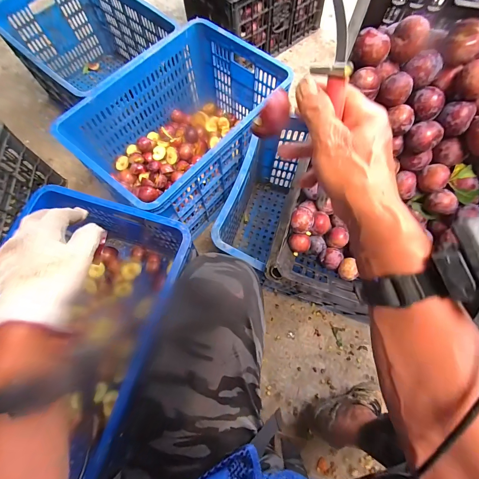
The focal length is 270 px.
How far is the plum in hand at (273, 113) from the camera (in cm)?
28.2
